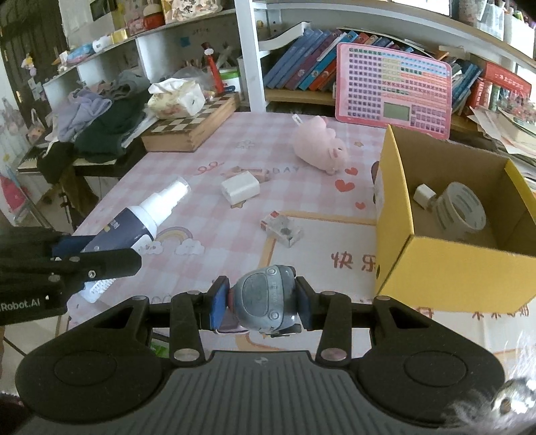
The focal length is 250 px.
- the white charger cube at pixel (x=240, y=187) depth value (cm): 38
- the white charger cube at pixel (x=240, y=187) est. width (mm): 57
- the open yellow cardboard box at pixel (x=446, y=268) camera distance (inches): 7
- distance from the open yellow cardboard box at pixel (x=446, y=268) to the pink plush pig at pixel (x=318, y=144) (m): 0.29
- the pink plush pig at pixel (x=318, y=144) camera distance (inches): 16
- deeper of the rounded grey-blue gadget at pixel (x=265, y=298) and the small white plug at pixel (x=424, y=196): small white plug
